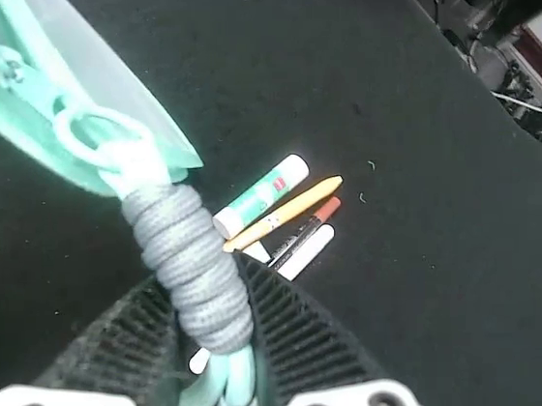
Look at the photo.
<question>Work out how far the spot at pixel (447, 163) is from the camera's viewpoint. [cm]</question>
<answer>Approximately 39.9 centimetres.</answer>
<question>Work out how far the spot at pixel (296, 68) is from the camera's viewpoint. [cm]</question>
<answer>Approximately 36.7 centimetres.</answer>
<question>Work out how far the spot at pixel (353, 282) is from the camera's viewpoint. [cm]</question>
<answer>Approximately 33.9 centimetres.</answer>
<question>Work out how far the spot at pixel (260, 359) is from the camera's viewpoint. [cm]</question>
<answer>Approximately 9.6 centimetres.</answer>
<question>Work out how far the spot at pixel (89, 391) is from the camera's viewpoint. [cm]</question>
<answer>Approximately 7.8 centimetres.</answer>
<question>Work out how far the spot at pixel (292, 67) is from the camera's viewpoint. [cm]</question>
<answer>Approximately 36.6 centimetres.</answer>
